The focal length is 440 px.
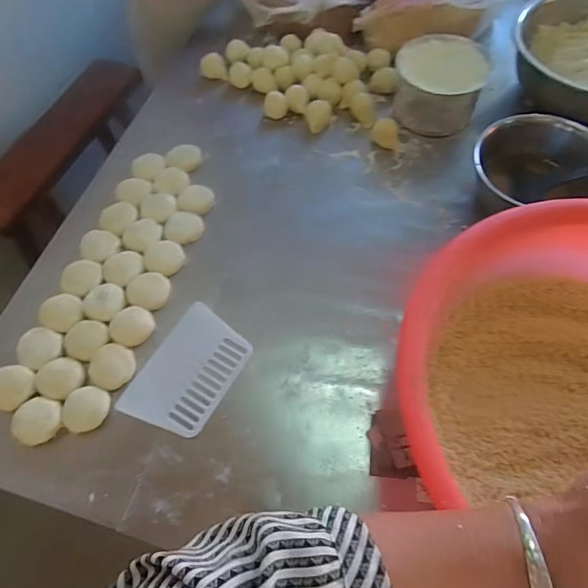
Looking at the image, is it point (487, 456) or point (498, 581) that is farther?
point (487, 456)

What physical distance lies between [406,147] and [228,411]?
0.523 metres

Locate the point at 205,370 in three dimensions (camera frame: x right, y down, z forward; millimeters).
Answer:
(-114, 98, 565)

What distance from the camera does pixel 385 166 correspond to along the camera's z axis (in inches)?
28.56

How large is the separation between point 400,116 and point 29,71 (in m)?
1.059

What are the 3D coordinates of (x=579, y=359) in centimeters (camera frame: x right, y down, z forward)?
(33.8, 7.7, 52.0)

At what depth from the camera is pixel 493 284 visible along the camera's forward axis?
1.790 ft

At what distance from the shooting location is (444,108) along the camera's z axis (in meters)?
0.698

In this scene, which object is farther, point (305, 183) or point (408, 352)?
point (305, 183)

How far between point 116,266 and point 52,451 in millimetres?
253

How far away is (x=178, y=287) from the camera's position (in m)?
0.627

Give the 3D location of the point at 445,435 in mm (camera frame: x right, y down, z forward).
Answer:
(162, 152, 471)

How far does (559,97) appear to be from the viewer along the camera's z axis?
0.744m

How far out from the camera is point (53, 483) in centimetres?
50.9

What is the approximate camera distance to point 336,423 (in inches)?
21.30

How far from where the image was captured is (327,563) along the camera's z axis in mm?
257

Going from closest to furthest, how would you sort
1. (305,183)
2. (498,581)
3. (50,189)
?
(498,581), (305,183), (50,189)

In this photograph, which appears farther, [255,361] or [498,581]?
[255,361]

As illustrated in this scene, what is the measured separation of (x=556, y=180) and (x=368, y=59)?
0.408 meters

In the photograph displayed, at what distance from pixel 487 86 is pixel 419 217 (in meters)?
0.356

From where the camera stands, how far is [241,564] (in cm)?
26.1

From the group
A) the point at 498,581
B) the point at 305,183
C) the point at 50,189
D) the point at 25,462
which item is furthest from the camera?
the point at 50,189

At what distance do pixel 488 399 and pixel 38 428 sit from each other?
20.97 inches
